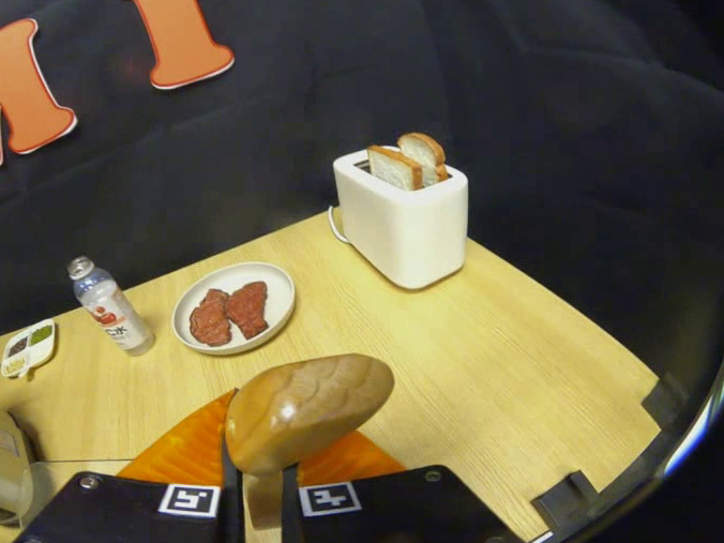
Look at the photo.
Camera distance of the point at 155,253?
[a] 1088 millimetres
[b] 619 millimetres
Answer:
b
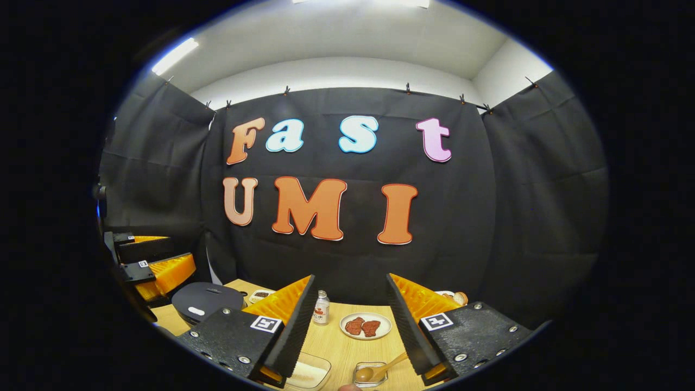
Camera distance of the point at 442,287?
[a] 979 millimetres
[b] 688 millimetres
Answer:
b
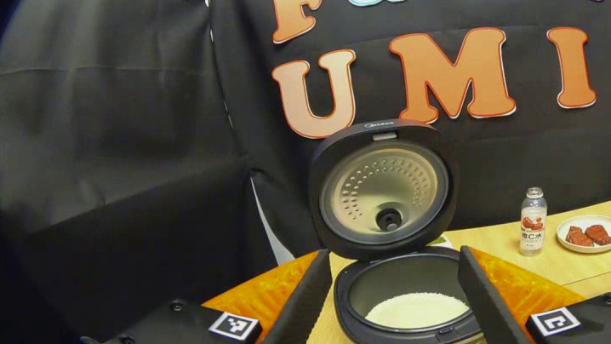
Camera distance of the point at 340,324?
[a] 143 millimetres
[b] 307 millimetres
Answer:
b
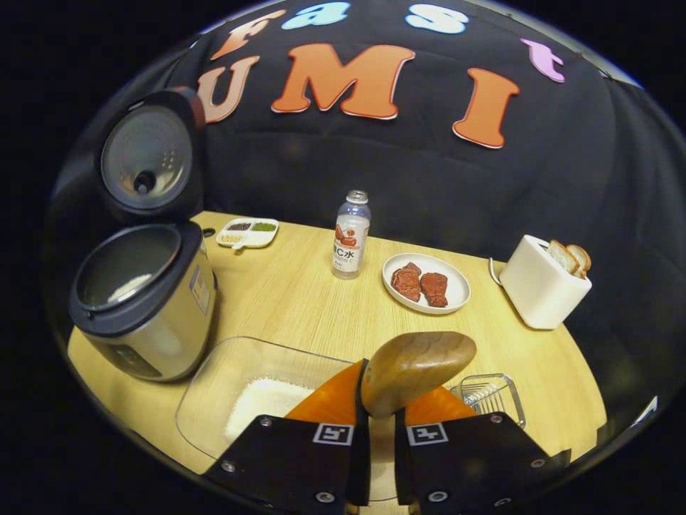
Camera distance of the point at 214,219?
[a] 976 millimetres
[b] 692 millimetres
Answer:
b
